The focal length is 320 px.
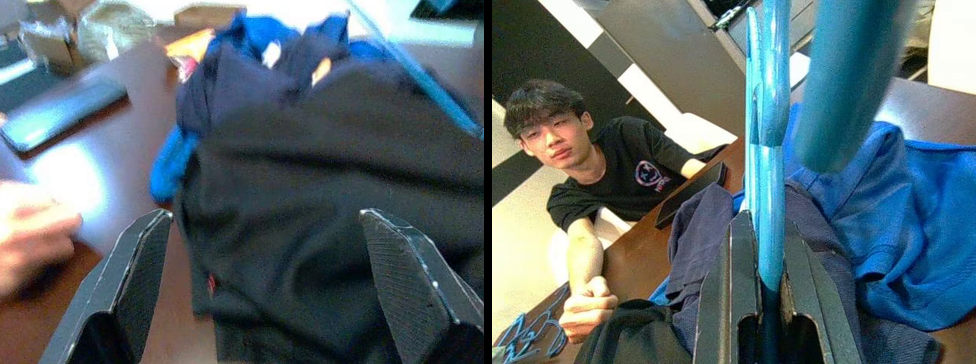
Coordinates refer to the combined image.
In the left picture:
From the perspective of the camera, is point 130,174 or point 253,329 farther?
point 130,174

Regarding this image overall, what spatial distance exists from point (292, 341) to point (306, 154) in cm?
11.1

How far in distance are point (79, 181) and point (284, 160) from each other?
255 mm

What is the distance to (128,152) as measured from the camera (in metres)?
0.38

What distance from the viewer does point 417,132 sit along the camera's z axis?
0.728 feet

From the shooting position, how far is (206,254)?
0.663 ft

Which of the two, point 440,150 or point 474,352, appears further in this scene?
point 440,150

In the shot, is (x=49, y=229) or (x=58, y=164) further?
(x=58, y=164)

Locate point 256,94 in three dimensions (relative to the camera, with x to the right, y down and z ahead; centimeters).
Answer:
(1.5, -8.9, 32.9)

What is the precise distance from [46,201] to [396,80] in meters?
0.33

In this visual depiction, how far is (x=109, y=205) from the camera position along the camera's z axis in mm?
321

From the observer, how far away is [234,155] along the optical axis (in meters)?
0.21

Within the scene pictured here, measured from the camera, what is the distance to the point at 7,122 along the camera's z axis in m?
0.46

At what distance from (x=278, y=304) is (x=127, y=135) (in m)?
0.32

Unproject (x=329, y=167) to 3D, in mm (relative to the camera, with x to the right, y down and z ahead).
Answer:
(57, -9, 207)

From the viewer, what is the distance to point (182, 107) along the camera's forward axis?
336 millimetres

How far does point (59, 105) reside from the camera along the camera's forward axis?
0.47m
